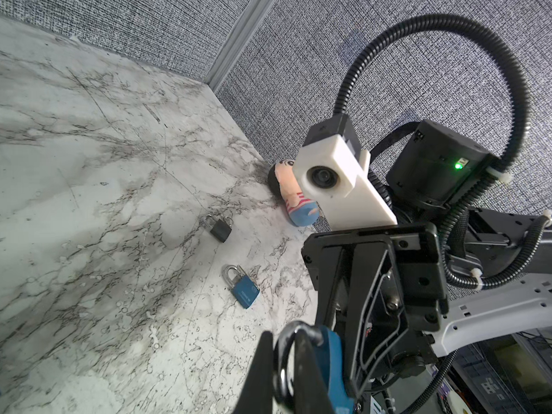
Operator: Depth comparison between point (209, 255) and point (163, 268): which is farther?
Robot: point (209, 255)
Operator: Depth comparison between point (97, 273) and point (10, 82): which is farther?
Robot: point (10, 82)
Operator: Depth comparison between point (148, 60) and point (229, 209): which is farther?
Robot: point (148, 60)
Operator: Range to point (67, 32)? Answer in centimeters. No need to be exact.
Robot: 44
